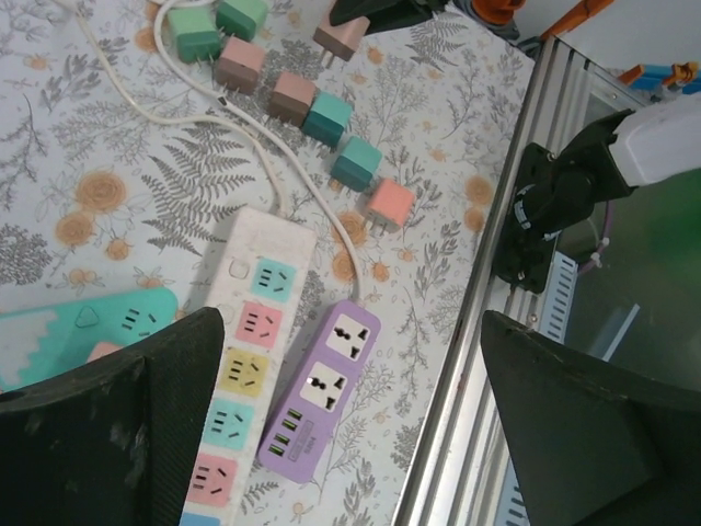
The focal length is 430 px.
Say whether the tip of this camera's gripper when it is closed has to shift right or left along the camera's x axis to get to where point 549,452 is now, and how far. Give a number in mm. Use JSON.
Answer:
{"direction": "right", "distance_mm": 45}

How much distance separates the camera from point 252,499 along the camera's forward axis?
1.189 ft

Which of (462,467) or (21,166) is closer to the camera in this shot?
(21,166)

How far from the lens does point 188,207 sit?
1.344 feet

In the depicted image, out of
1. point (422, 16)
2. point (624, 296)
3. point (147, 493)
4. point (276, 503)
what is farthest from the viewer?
point (624, 296)

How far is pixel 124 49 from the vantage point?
1.409ft

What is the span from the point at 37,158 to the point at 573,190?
1.654 ft

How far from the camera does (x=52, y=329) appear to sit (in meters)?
0.311

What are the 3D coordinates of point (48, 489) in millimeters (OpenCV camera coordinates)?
(-47, 36, 68)

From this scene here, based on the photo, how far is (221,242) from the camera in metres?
0.410

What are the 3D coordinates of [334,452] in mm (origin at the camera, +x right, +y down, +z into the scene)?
(-11, 173, 393)

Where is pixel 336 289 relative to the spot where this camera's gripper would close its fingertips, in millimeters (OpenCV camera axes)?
(-11, 7, 285)

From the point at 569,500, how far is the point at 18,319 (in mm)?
356

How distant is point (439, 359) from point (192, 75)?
39.6 cm

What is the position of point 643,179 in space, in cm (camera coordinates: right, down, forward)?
(26.9, -7.7, 38.5)

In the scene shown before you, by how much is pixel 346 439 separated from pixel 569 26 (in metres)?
0.652

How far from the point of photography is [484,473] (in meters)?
0.434

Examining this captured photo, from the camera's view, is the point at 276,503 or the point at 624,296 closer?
the point at 276,503

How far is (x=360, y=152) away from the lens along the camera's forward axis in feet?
1.490

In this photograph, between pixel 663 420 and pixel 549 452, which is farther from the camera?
pixel 549 452

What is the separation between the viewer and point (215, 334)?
0.467 feet

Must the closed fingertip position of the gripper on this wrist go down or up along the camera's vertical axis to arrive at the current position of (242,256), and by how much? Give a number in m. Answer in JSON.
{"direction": "up", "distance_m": 0.025}

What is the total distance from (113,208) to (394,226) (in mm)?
271

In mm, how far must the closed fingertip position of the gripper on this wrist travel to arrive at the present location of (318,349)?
242

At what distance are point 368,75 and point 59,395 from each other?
0.517m

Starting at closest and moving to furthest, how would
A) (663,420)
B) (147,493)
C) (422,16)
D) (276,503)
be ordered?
(663,420) → (147,493) → (276,503) → (422,16)

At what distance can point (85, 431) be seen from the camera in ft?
0.245
